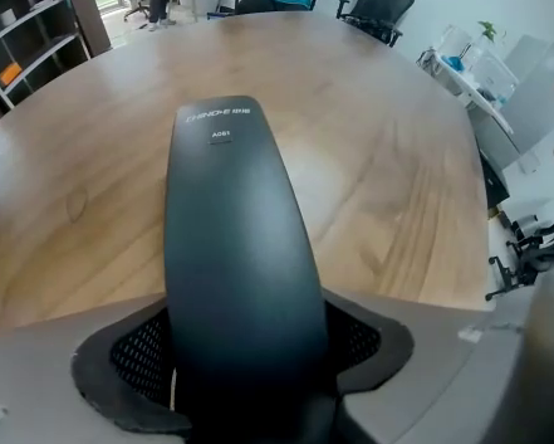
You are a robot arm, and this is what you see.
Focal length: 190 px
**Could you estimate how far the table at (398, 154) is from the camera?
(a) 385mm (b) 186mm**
b

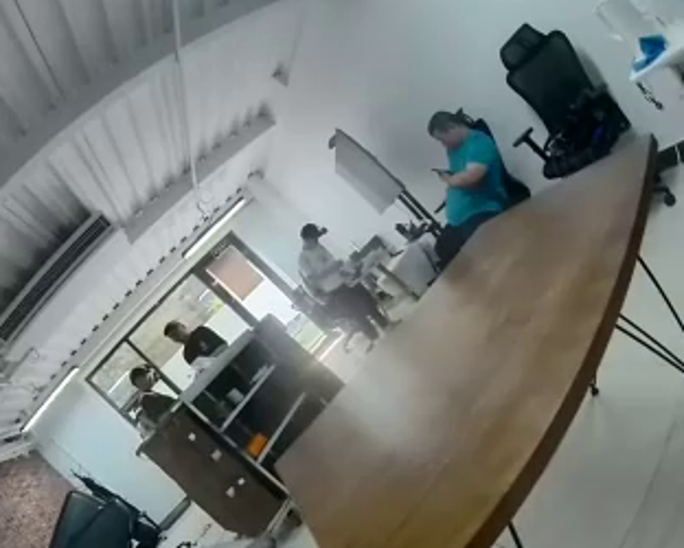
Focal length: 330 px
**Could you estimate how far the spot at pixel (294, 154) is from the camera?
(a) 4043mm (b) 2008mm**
a

